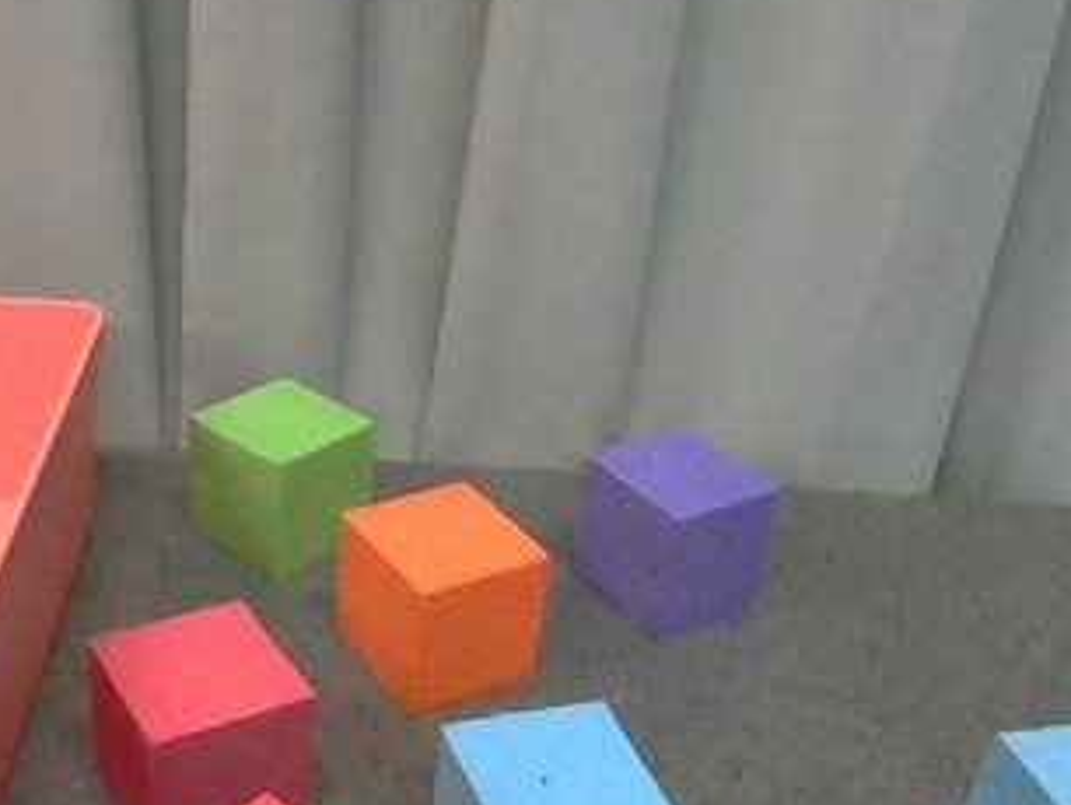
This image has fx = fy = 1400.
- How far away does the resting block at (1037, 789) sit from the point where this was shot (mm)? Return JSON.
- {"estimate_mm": 449}
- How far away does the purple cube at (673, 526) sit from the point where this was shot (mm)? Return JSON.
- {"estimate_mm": 575}
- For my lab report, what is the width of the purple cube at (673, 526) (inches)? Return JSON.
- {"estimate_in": 3.2}
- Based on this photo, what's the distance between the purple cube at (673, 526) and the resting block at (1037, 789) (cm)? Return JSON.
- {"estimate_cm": 17.9}
